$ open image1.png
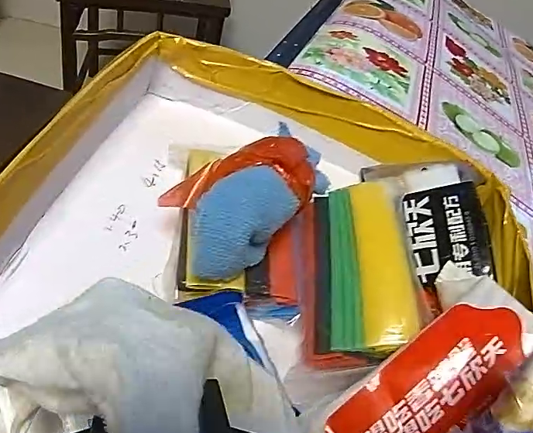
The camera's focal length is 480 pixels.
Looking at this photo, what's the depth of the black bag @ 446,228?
8.2 in
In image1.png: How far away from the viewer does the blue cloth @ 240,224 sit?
6.7 in
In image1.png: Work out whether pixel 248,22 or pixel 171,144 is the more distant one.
Pixel 248,22
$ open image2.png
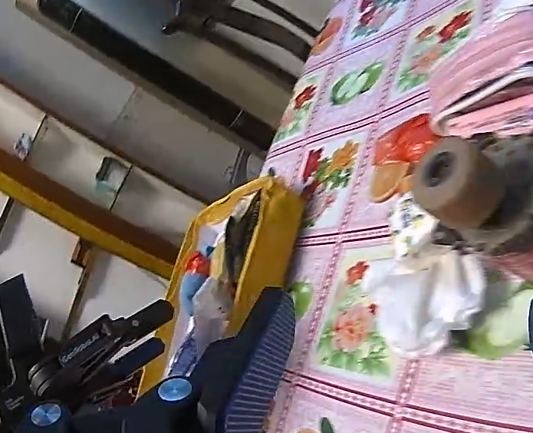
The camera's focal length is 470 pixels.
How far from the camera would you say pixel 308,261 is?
16.9 in
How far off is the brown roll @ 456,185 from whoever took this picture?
6.4 in
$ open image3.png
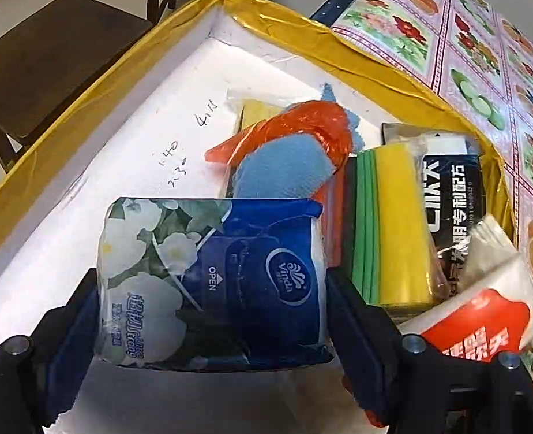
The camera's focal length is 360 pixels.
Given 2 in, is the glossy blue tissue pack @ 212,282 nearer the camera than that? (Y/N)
N
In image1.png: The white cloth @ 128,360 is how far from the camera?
3.7 in
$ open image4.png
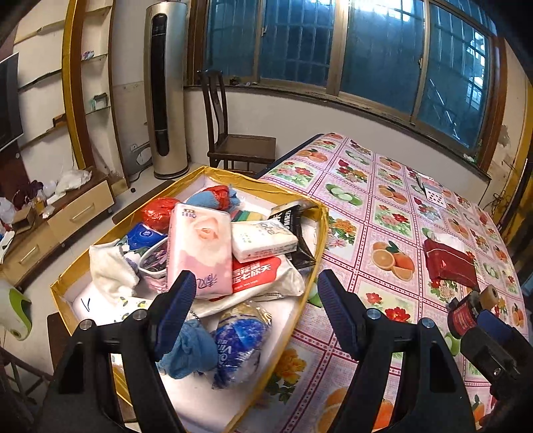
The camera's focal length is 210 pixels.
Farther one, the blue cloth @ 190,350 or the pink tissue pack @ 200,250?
The pink tissue pack
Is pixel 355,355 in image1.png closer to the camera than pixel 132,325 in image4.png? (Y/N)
N
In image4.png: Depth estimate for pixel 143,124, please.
67.2 in
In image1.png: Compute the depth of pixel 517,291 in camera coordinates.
8.4 in
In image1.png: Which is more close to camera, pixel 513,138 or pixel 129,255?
Pixel 129,255
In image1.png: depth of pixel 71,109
7.5 in
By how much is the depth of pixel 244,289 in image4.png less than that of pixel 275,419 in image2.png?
7.3 in
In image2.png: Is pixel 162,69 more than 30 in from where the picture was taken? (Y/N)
Y
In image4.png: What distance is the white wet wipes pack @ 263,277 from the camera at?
7.2 in
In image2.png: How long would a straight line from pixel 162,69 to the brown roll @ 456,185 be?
80.0 in
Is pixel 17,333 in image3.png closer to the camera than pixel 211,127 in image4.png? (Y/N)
Y
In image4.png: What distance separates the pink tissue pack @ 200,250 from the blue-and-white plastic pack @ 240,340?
3.2 in
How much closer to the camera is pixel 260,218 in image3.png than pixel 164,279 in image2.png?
87.3 in
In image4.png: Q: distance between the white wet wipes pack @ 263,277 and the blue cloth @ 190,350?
3.6 in
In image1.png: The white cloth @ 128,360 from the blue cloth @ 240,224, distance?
3.2 in
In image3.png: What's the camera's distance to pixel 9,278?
4.7 in
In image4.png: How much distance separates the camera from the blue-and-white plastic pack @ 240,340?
5.7 in
